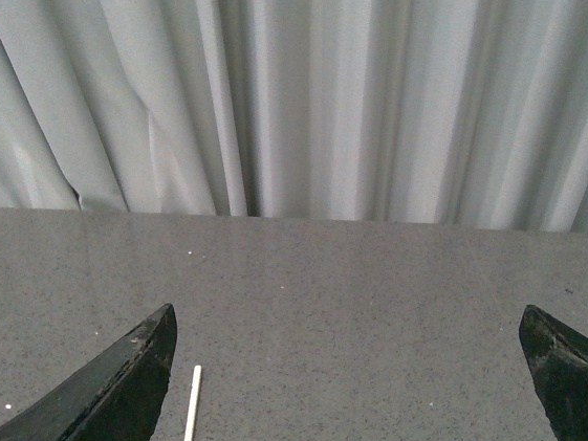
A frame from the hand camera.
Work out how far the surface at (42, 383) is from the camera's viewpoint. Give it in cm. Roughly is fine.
It's 42 cm away.

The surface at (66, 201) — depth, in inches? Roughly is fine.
About 29 in from the camera.

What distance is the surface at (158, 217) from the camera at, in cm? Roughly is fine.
It's 71 cm away.

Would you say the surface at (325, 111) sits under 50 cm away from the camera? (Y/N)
N

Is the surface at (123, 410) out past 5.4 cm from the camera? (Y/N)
Y

